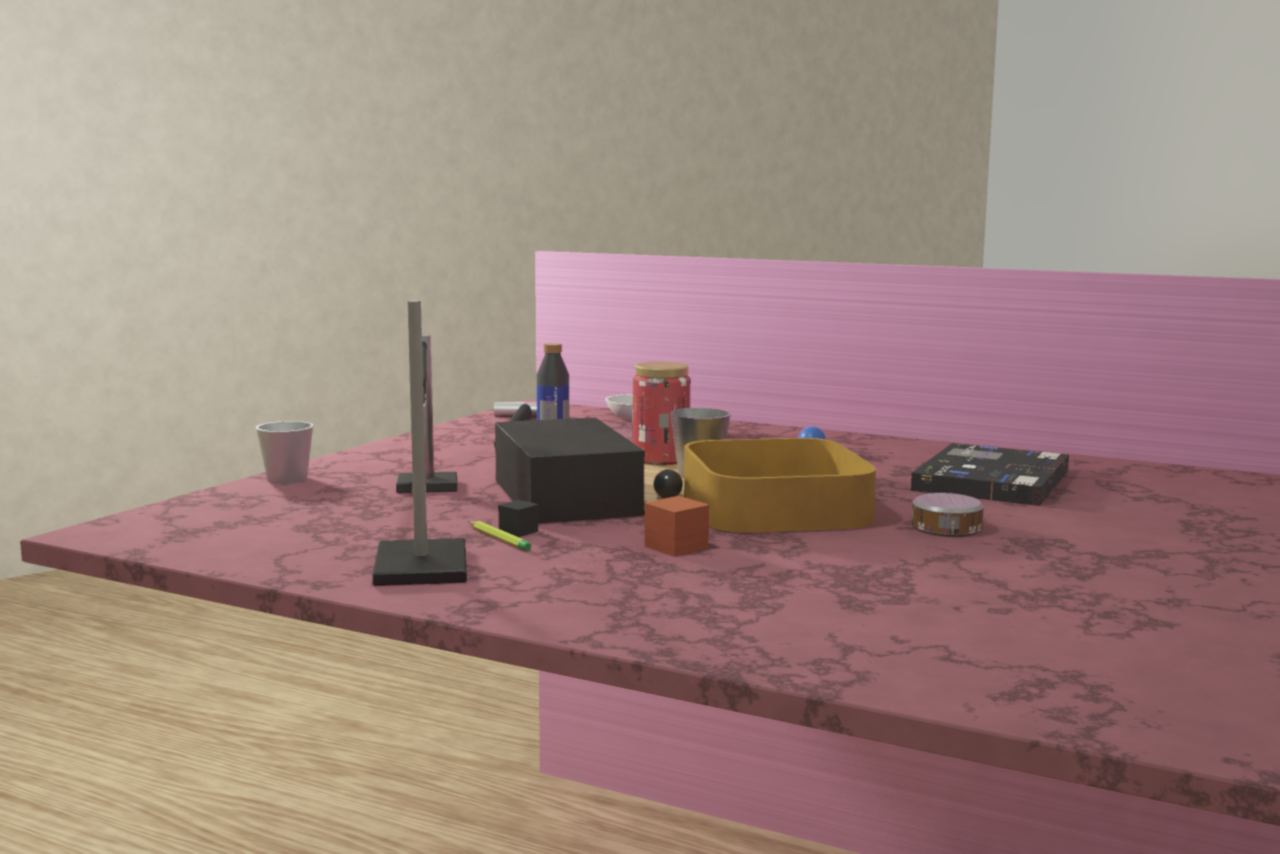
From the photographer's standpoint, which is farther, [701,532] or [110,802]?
[110,802]

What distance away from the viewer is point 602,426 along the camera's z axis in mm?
1730

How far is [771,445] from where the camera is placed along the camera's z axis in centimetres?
174.2

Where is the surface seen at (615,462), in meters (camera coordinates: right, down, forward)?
(-0.030, 0.044, 1.572)

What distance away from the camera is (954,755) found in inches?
39.24

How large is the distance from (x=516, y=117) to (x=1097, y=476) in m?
3.38

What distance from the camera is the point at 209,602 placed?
369.1cm

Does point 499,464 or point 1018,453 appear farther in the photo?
point 1018,453

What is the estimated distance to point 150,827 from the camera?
2.41 metres

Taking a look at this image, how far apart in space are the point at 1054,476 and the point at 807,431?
381 millimetres

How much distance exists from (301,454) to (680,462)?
0.53 meters

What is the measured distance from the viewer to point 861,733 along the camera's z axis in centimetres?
103.0

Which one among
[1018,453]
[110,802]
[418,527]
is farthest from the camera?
[110,802]

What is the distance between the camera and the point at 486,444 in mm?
2027

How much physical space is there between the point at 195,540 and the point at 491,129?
3.46 metres

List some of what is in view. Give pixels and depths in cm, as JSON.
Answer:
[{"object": "bottle", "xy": [553, 385], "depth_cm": 200.1}, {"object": "jar", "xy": [656, 406], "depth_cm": 185.6}]

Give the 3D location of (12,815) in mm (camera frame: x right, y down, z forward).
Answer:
(-1215, 752, 2455)

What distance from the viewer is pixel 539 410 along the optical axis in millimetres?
2018
